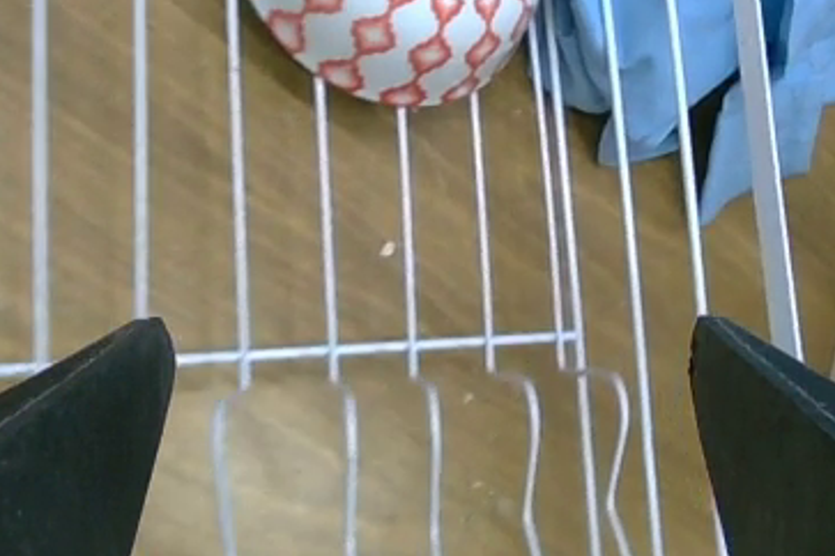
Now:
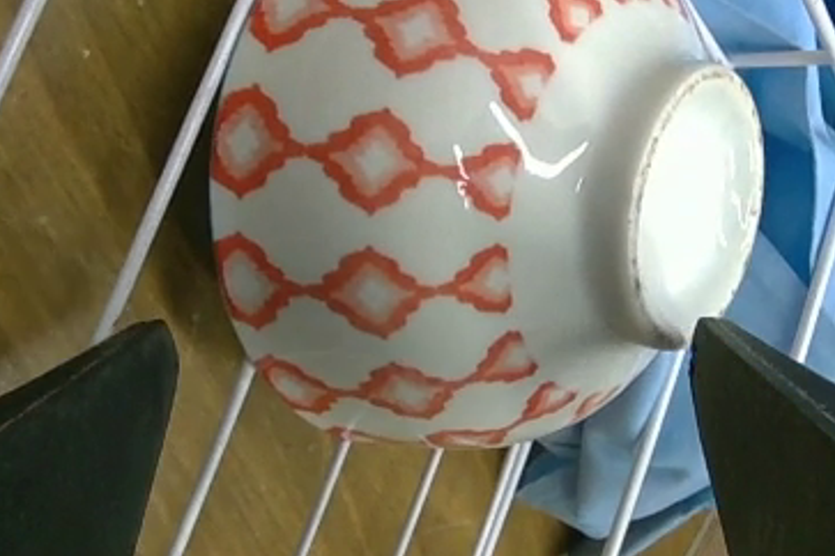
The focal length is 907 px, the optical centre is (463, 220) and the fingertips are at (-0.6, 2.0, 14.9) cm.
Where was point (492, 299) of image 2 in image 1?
out of view
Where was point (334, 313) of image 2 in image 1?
[372, 55]
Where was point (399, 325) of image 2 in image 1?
[393, 36]
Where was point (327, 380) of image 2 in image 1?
[405, 80]
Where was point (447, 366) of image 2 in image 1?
[426, 31]
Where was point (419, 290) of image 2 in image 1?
[384, 17]
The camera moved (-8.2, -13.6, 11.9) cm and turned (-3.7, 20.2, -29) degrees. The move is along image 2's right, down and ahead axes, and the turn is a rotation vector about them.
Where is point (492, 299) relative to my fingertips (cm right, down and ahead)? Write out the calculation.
Match in image 1: out of view, so can't triangulate
Depth by eye ≈ 13.8 cm
Right of the camera = (x - centre x) · depth / focal length = (492 - 463) · 13.8 / 907 = 0.4 cm
Down from the camera = (y - centre y) · depth / focal length = (299 - 220) · 13.8 / 907 = 1.2 cm
From the fingertips = (right, down, depth) - fingertips = (0.4, 1.2, 13.8) - (-0.6, 2.0, 14.9) = (1.0, -0.8, -1.1) cm
Between the fingers? maybe
